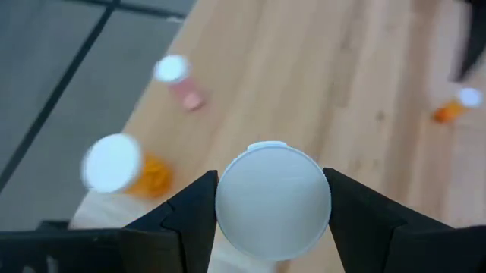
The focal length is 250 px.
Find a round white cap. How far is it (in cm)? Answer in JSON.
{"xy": [272, 192], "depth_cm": 9.4}
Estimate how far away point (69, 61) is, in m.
1.578
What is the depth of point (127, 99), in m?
1.408
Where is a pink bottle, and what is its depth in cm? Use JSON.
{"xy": [172, 67], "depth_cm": 21.2}
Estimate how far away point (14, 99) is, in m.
1.529
